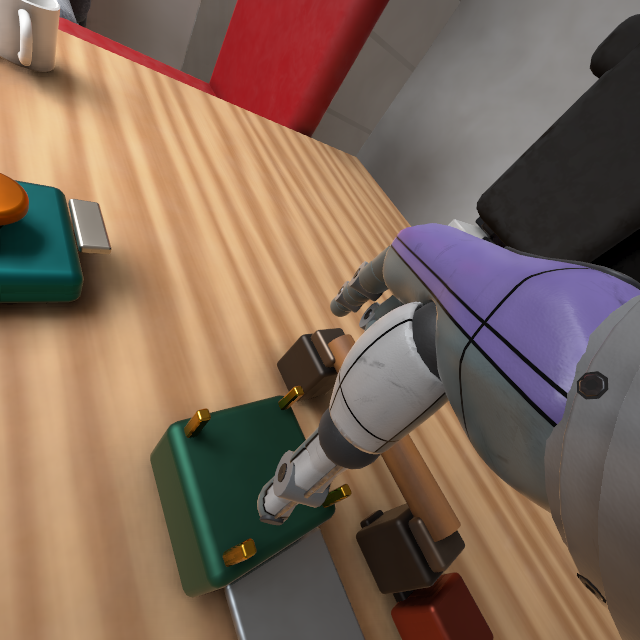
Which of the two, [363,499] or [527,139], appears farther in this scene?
[527,139]

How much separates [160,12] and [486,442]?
84.57 inches

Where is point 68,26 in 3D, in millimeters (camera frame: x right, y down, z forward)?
(-682, -796, 932)

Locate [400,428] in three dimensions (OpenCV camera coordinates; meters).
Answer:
(0.023, 0.030, 0.096)

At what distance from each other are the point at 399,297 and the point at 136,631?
0.804 feet

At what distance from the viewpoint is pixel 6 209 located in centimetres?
24.6

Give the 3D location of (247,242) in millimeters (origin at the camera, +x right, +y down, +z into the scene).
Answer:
(-103, -111, 490)

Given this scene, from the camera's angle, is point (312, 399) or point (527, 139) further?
point (527, 139)

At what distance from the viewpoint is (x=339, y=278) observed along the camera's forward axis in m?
0.570

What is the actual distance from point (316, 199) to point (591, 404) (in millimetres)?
718

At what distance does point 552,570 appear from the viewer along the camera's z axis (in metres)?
0.424

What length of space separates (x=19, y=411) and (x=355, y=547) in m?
0.281

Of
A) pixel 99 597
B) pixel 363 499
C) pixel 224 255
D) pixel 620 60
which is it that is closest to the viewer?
pixel 99 597

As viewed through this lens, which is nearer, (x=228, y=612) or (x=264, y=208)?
(x=228, y=612)

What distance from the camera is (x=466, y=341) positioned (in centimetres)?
7.0

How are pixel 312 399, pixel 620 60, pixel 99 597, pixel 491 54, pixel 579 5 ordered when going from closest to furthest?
pixel 99 597
pixel 312 399
pixel 620 60
pixel 579 5
pixel 491 54

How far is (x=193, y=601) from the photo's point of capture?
0.726 feet

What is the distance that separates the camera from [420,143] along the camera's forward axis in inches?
91.82

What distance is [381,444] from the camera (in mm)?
101

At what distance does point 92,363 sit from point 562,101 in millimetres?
2357

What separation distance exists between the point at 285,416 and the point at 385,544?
135 mm

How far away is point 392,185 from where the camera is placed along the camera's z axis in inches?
98.71

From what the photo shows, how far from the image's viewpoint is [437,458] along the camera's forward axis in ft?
1.421
